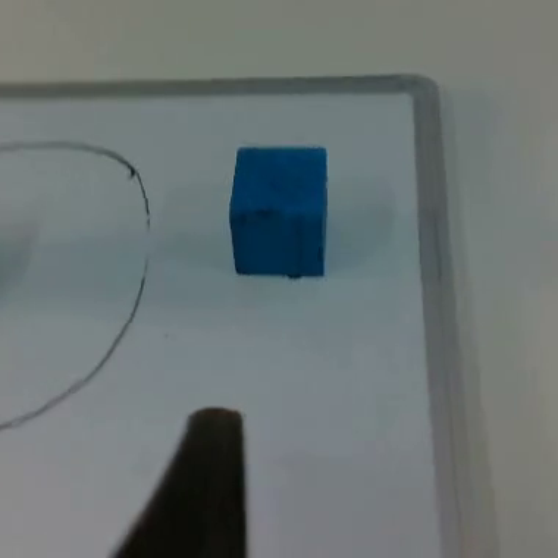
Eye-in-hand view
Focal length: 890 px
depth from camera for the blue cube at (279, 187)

18.7 inches

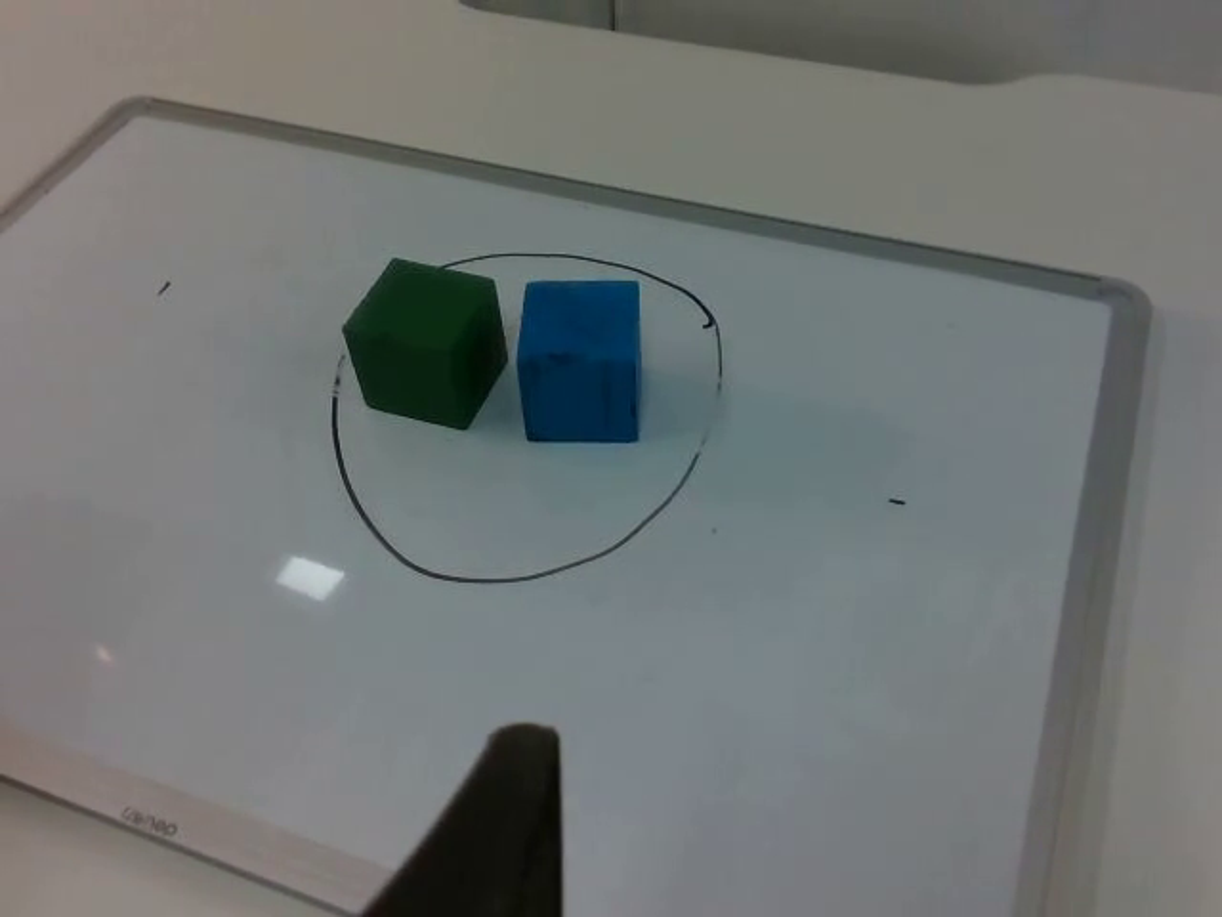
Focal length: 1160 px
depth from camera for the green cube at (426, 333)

19.2 inches

